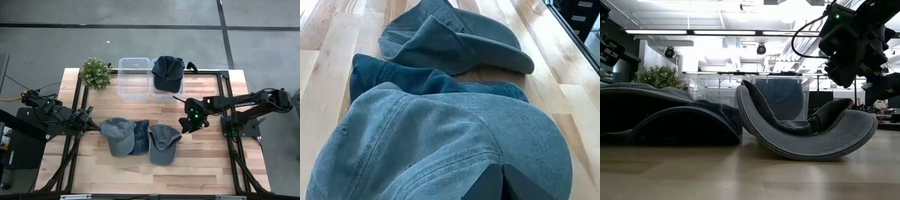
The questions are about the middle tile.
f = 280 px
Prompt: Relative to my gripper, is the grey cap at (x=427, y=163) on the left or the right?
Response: left

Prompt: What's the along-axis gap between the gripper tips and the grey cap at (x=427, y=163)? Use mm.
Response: 79

